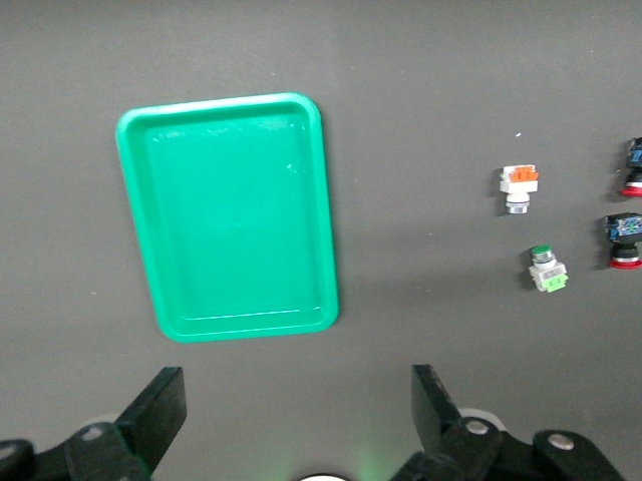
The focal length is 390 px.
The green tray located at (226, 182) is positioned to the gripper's left.
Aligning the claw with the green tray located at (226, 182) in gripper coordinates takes 126 millimeters to the left and 115 millimeters up.
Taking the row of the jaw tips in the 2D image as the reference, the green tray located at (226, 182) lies above it.
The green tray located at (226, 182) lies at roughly 538 millimeters from the camera.
